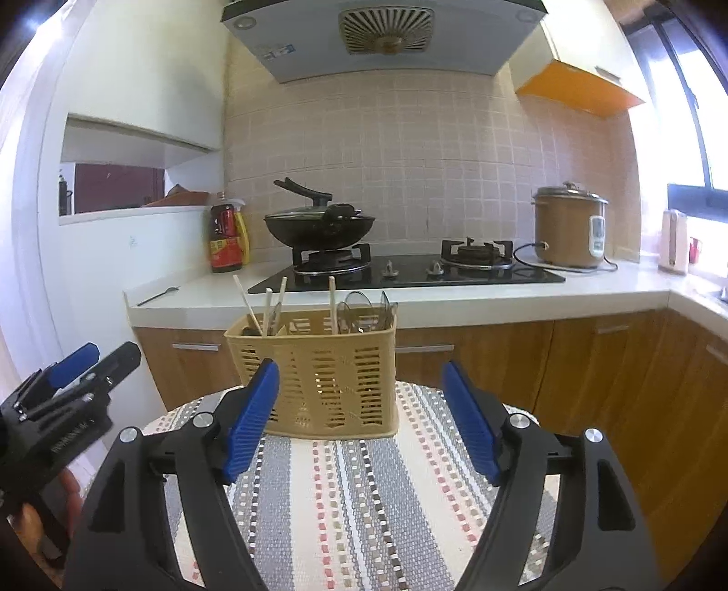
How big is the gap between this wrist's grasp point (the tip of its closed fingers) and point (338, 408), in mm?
188

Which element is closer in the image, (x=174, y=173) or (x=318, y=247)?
(x=318, y=247)

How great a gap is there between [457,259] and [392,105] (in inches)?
25.72

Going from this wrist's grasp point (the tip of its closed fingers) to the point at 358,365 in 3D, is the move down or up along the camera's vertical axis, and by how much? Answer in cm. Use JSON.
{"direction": "down", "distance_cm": 3.3}

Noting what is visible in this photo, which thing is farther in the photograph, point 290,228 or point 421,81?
point 421,81

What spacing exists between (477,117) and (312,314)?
1.02m

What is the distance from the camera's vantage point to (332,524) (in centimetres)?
19.3

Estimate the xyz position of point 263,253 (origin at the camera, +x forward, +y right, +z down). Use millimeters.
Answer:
(1075, -399, -171)

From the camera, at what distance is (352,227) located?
0.68 meters

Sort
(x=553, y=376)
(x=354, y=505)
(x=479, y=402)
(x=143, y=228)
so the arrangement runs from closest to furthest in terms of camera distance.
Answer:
(x=479, y=402) → (x=354, y=505) → (x=553, y=376) → (x=143, y=228)

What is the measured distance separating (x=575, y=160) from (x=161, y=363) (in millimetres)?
1662

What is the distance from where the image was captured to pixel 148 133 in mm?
548

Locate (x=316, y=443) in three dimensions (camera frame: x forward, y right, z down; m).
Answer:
(0.302, -0.055, 0.178)

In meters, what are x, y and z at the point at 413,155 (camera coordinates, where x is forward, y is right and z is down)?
(0.930, 0.189, -0.517)

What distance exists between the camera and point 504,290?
0.49 metres

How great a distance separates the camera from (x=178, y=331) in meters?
0.54

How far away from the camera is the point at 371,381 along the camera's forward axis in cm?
28.2

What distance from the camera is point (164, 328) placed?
1.754 feet

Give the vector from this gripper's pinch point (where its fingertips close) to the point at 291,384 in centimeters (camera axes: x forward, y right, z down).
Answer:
(15.8, -7.8, 6.0)

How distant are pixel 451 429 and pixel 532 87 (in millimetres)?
1200

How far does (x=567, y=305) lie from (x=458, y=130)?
783 mm

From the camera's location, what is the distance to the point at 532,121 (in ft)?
2.71

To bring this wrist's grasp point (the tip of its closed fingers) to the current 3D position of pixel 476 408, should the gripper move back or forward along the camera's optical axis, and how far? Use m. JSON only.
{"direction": "back", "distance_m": 0.047}

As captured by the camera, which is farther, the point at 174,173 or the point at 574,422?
the point at 174,173

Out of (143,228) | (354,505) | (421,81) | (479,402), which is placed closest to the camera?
(479,402)

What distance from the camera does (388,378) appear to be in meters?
0.28

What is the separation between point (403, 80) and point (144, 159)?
1053 millimetres
